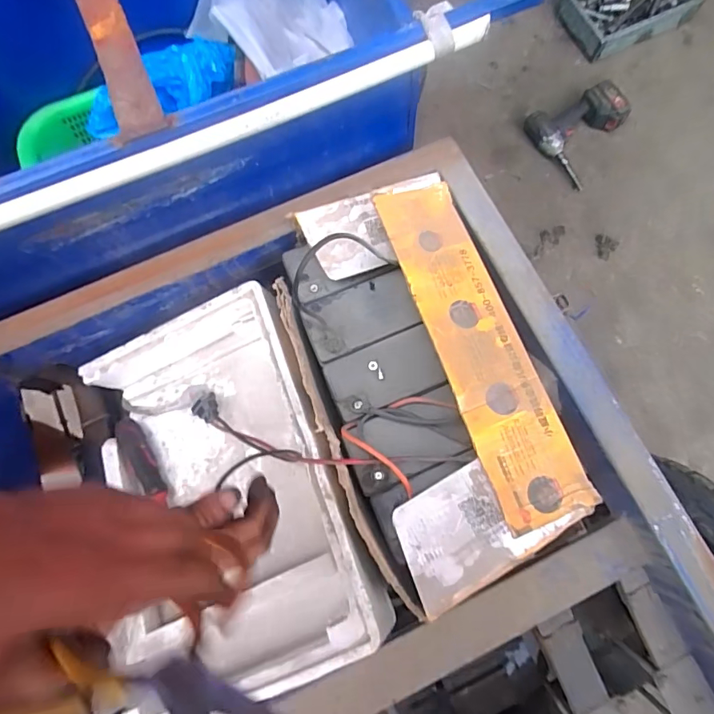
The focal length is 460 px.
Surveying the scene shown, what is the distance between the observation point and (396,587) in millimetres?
446

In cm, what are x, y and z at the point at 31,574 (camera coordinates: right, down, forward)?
(-14.4, 9.6, 22.1)

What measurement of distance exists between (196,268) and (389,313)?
0.240 metres

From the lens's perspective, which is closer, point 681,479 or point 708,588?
point 708,588

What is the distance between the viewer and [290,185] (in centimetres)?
59.5

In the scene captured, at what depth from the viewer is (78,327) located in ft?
1.884

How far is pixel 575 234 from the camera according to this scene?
113.2 cm

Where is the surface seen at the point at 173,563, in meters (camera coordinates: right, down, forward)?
(-0.095, 0.106, 0.255)

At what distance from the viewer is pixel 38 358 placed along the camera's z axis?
607 millimetres

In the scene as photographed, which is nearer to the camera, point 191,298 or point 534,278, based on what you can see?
point 534,278

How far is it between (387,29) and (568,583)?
0.610 metres

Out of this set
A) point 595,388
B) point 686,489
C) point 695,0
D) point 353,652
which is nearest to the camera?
point 353,652

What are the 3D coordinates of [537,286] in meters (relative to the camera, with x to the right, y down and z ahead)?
(0.209, -0.083, 0.521)

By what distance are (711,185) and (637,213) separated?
0.184 meters

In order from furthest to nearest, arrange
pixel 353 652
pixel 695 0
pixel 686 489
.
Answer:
pixel 695 0 > pixel 686 489 > pixel 353 652

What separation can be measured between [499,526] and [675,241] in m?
1.014

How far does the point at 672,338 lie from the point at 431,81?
99.2 cm

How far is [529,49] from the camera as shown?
4.101 ft

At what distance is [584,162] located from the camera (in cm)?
117.3

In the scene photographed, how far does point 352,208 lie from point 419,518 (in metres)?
0.354

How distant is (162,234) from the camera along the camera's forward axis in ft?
1.901

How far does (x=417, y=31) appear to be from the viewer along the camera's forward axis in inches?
18.06

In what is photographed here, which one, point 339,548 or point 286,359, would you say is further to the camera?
point 286,359
